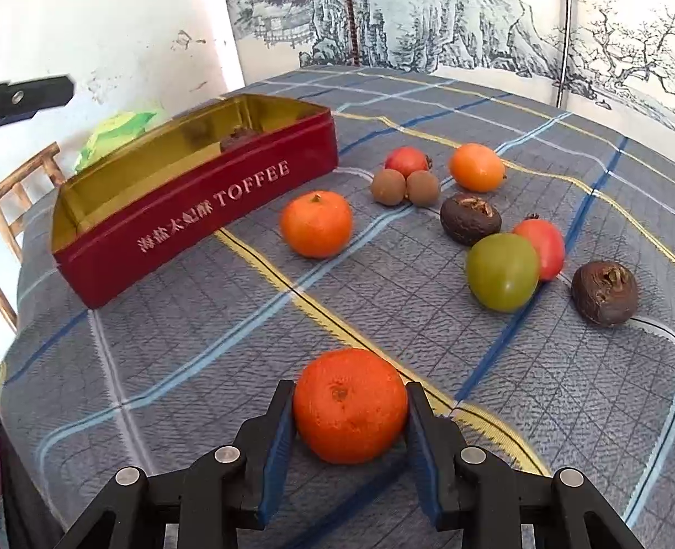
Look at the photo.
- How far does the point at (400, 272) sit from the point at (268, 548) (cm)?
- 14.7 centimeters
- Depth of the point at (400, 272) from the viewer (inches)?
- 7.2 inches
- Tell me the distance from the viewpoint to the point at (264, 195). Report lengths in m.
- 0.246 meters
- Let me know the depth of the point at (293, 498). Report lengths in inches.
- 4.1 inches
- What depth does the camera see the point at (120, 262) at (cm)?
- 19.1 centimeters
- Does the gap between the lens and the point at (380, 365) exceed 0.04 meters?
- yes
